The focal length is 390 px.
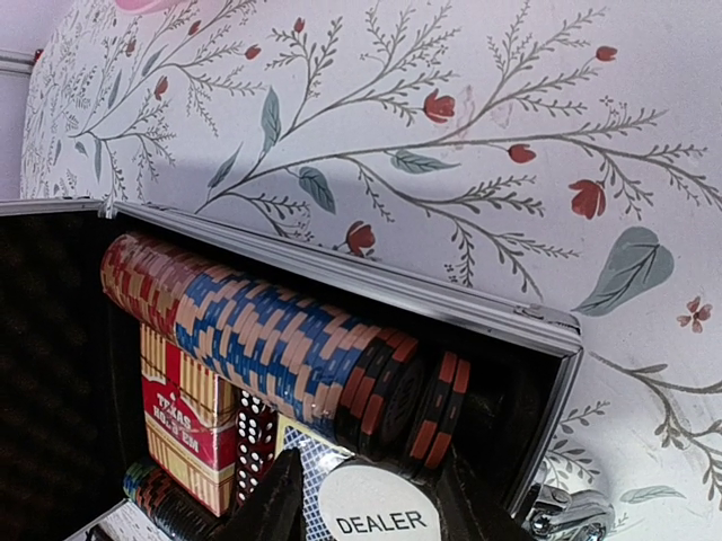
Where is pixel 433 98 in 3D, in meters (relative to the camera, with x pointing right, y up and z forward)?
(0.024, 0.056, 0.118)

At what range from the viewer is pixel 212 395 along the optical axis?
0.481 ft

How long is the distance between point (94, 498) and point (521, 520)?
0.253 metres

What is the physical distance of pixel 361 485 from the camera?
0.355 ft

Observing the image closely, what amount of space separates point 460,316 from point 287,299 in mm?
52

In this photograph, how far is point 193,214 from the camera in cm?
17.9

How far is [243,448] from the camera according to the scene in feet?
0.485

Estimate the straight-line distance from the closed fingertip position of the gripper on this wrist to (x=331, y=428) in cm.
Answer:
1.4

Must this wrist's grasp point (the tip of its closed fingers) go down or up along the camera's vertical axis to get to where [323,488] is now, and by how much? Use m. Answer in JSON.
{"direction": "down", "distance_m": 0.023}

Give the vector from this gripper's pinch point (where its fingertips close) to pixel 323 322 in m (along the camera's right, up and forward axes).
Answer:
(-0.012, 0.037, 0.012)

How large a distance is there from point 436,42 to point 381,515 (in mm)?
158

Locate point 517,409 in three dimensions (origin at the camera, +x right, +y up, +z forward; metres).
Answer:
(0.036, -0.033, 0.080)

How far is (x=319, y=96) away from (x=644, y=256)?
0.126 m

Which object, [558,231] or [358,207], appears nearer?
[558,231]

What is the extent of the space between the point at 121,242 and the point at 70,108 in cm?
26.0

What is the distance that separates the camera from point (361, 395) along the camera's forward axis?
9.1 centimetres

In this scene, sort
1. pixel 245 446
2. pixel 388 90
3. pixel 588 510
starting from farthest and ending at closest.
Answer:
pixel 245 446 → pixel 388 90 → pixel 588 510

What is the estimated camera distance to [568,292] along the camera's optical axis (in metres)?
0.103

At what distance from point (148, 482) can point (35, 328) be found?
0.108 m

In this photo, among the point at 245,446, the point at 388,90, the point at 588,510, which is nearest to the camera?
the point at 588,510

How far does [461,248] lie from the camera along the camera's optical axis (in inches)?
4.67

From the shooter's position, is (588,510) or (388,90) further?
(388,90)

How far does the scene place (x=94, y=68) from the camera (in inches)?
9.78

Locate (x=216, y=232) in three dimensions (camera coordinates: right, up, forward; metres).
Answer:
(-0.052, 0.013, 0.130)

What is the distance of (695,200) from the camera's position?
8.1 cm

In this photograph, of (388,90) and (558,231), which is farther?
(388,90)

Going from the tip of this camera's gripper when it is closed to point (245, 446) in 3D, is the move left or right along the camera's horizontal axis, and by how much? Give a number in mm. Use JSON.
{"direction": "left", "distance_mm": 51}
